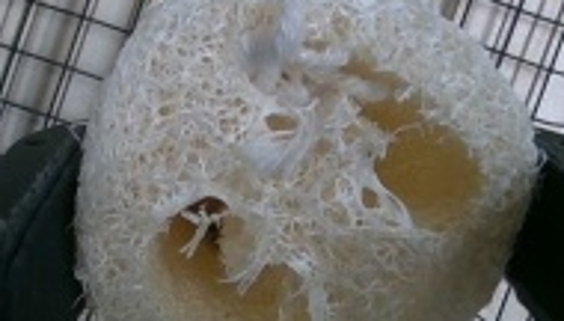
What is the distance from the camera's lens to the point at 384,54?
0.077m

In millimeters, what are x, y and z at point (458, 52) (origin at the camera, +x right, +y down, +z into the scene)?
(22, -14, 81)

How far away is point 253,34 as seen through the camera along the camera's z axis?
0.076 metres

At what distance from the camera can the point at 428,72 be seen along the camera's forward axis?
78 millimetres

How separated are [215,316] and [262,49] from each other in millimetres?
33

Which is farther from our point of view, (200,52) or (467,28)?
(467,28)

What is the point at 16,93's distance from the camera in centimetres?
15.6

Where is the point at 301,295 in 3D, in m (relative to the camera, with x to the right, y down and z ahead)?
(0.002, 0.017, 0.081)

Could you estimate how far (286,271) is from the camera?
8.1 centimetres

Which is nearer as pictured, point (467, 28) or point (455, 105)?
point (455, 105)

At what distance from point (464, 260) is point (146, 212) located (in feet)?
0.133

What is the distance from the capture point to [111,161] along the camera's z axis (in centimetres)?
7.7

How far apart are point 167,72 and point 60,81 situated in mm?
90

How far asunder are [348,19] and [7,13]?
10.9 centimetres

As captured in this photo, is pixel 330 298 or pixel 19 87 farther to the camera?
pixel 19 87

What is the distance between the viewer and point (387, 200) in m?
0.080

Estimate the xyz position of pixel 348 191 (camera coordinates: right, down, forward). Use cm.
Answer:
(0.8, 0.4, 7.9)

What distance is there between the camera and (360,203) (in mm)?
79

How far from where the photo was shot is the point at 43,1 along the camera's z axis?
0.154 m

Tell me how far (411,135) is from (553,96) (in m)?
0.106

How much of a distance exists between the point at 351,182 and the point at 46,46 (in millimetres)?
106
